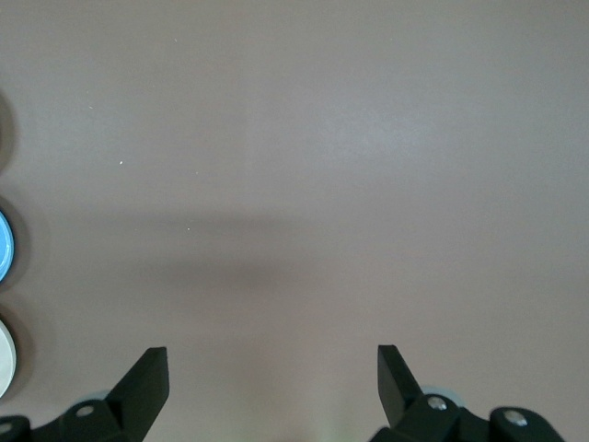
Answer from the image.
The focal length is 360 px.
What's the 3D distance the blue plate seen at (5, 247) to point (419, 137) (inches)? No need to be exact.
29 inches.
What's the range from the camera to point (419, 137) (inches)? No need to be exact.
23 inches.
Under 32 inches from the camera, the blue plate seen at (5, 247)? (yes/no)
Yes.
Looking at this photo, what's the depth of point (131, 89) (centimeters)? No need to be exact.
59 centimeters.
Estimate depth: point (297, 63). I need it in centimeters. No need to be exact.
57 centimeters.
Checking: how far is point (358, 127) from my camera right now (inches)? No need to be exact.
23 inches.
